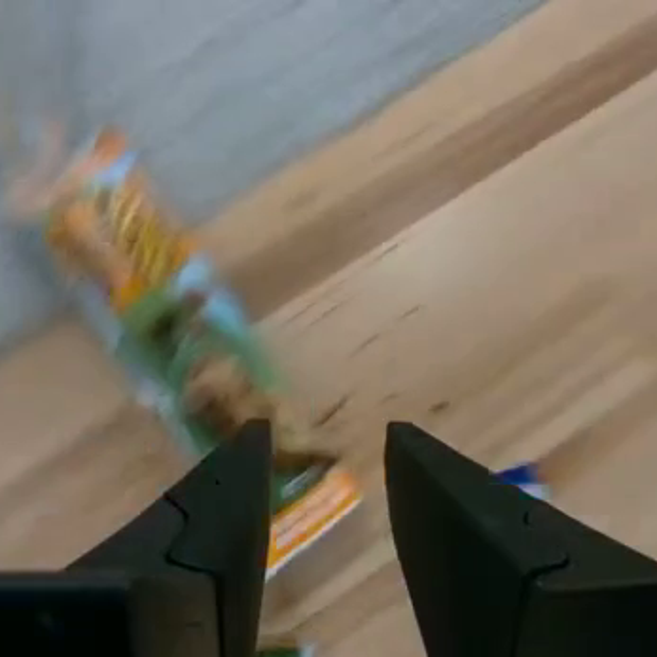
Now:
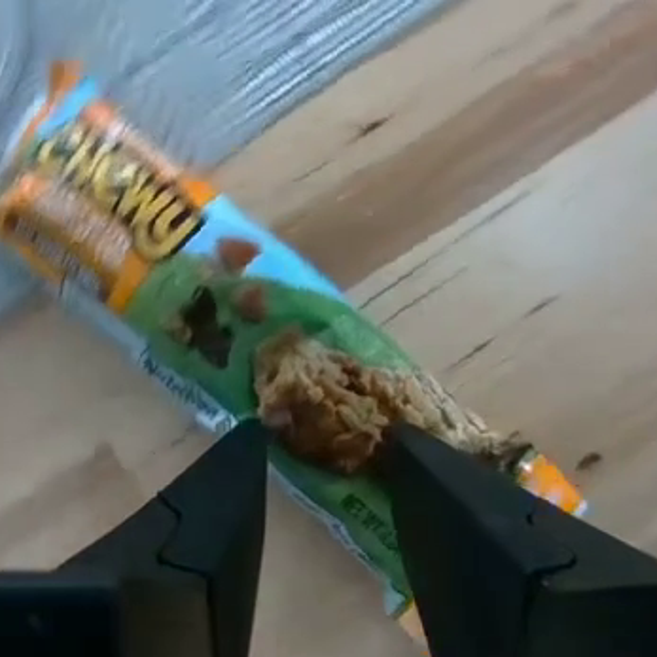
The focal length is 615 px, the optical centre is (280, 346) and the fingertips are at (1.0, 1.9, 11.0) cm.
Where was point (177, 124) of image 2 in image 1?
[177, 195]
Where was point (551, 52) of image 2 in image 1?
[416, 155]
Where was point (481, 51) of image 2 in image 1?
[376, 153]
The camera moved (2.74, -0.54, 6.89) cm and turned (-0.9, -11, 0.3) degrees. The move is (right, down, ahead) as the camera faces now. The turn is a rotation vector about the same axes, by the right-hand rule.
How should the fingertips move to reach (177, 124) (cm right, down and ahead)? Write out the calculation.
Match in image 1: (177, 195)
Lens distortion: small
Without the rotation = (177, 195) rotated by (0.9, 11, -0.3) degrees = (295, 187)
Disparity in x = 295 − 177 = 118 px
Pixels from centre = 295 − 280 = 15 px
Depth = (focal length × move right − pixels from centre × move ahead) ÷ disparity = (615 × 2.74 − 15 × 6.89) ÷ 118 = (1685.1 − 103.35) ÷ 118 = 1581.75 ÷ 118 = 13.4 cm
Right of the camera = (x − centre x) × depth ÷ focal length = (177 − 280) × 13.4 ÷ 615 = -2.2 cm
Down from the camera = (y − centre y) × depth ÷ focal length = (124 − 346) × 13.4 ÷ 615 = -4.8 cm
Offset = (right, down, depth) − fingertips = (-2.2, -4.8, 13.4) − (1.0, 1.9, 11.0) = (-3.2, -6.7, 2.4) cm
Between the fingers? no
